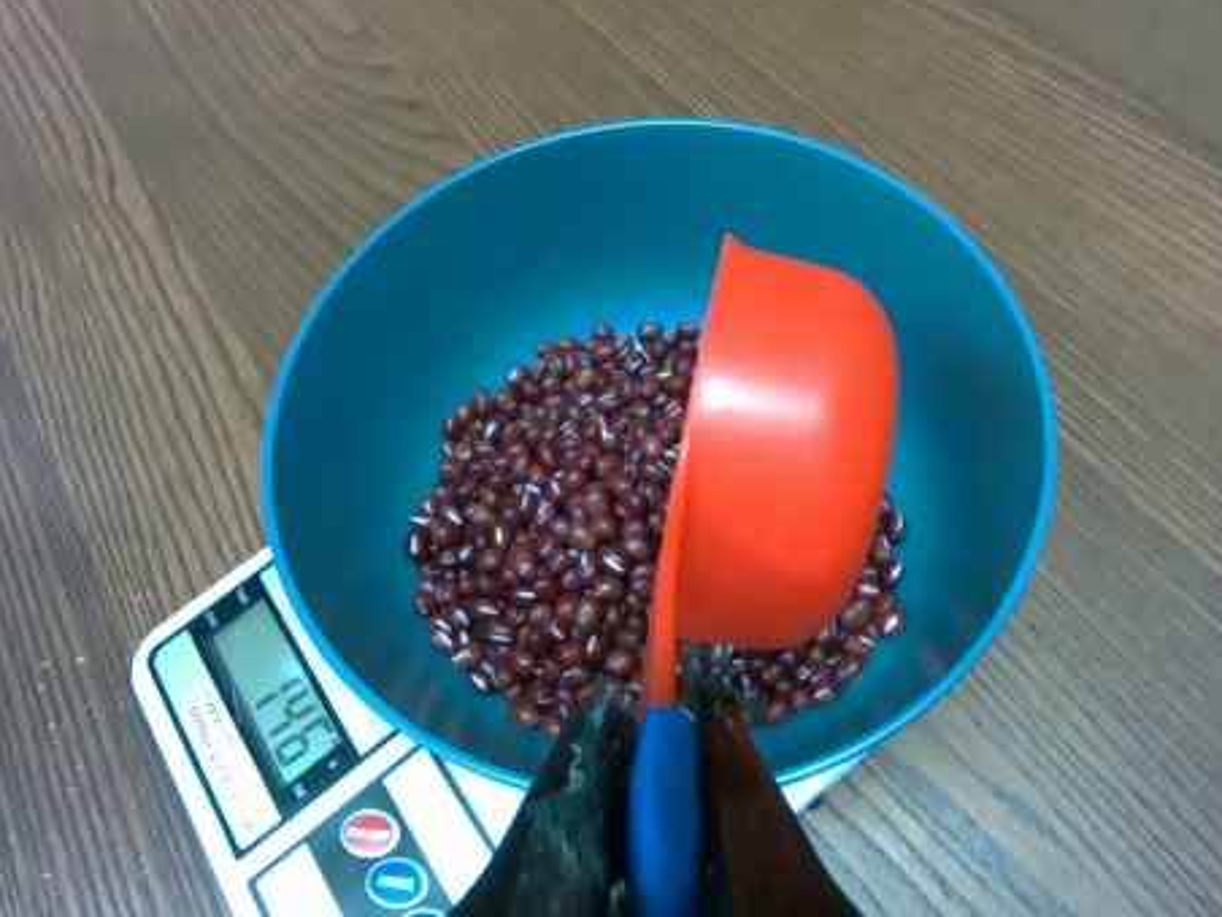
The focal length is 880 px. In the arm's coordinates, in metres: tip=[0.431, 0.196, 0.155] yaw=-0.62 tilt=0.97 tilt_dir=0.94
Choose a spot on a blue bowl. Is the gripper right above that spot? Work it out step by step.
Blue bowl: pixel (560, 242)
Where the gripper would land: (678, 867)
Error right in the image: about -0.035 m
Error up in the image: about 0.154 m
Image right, in the arm's axes = (cos(yaw), sin(yaw)) = (cos(-0.62), sin(-0.62)) = (0.814, -0.581)
Image up, in the arm's axes = (-sin(yaw), cos(yaw)) = (0.581, 0.814)
Move = error right * image right + error up * image up = -0.035 * (0.814, -0.581) + 0.154 * (0.581, 0.814) = (0.061, 0.146) m
Goal = tip + move = (0.431, 0.196) + (0.061, 0.146) = (0.492, 0.342) m
Length of the move = sqrt(0.061^2 + 0.146^2) = 0.158 m
Lined up (within 0.02 m)? 0.158 >= 0.02, so no
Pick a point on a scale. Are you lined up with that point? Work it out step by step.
Scale: pixel (350, 826)
Where the gripper would land: (678, 867)
Error right in the image: about -0.085 m
Error up in the image: about 0.008 m
Image right, in the arm's axes = (cos(yaw), sin(yaw)) = (cos(-0.62), sin(-0.62)) = (0.814, -0.581)
Image up, in the arm's axes = (-sin(yaw), cos(yaw)) = (0.581, 0.814)
Move = error right * image right + error up * image up = -0.085 * (0.814, -0.581) + 0.008 * (0.581, 0.814) = (-0.065, 0.056) m
Goal = tip + move = (0.431, 0.196) + (-0.065, 0.056) = (0.366, 0.252) m
Length of the move = sqrt((-0.065)^2 + 0.056^2) = 0.086 m
Lined up (within 0.02 m)? 0.086 >= 0.02, so no
